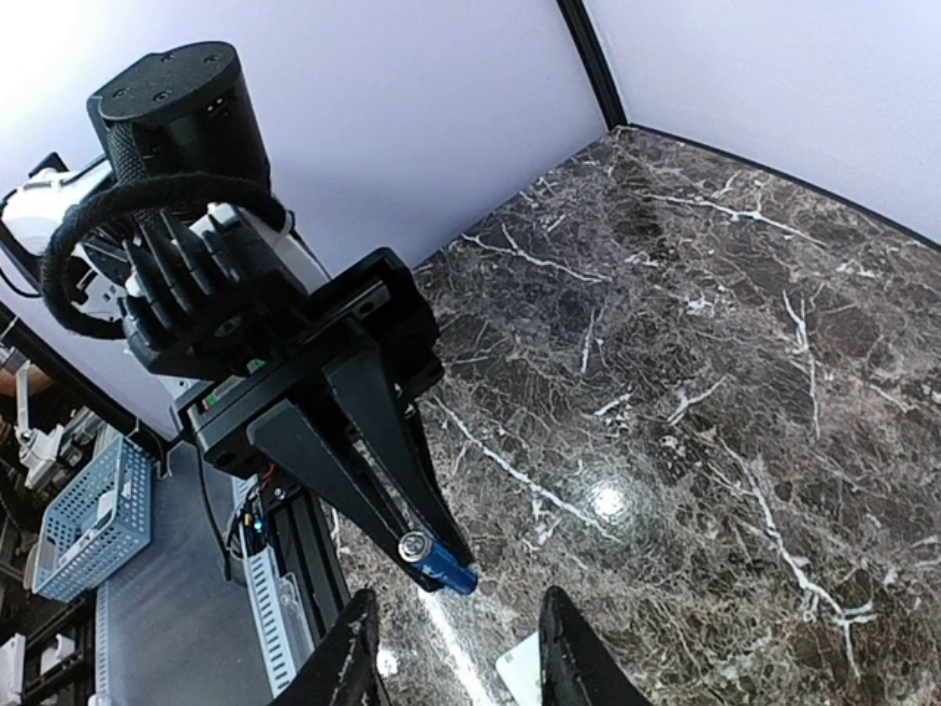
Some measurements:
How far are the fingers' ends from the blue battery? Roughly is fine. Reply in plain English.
Distance from the claw tips to the blue battery is estimated at 2 in.
